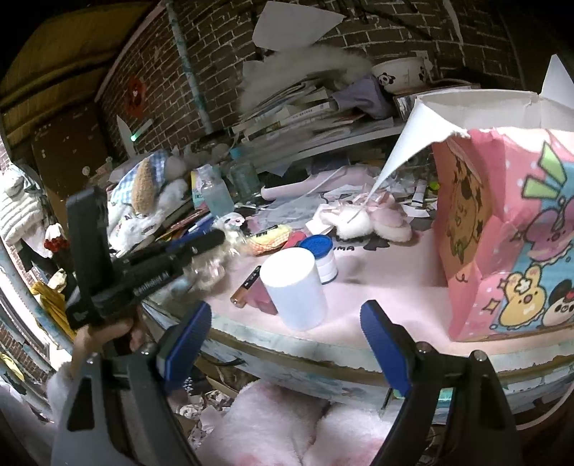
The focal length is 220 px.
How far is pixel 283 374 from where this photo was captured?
21.7 centimetres

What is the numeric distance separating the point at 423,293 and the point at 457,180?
3.70 inches

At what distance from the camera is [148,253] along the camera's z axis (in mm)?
162

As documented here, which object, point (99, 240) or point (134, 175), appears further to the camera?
point (134, 175)

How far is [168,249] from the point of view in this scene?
6.36 inches

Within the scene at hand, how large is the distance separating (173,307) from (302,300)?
0.582 ft

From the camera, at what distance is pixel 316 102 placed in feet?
1.322

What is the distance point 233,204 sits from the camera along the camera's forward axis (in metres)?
0.409

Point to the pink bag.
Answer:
(502, 229)

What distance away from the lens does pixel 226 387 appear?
658mm

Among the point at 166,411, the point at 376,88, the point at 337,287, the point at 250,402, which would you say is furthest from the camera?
the point at 376,88

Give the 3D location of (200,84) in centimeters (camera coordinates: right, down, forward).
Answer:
(-36.2, -66.8, 69.4)

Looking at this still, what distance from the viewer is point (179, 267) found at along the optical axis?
15.7cm

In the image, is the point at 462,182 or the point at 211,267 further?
the point at 211,267

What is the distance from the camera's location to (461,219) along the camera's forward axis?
0.119 meters

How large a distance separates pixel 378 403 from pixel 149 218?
1.556 feet

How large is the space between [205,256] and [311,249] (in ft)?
0.393

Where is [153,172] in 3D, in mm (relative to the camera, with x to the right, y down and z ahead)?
(-274, -144, 377)
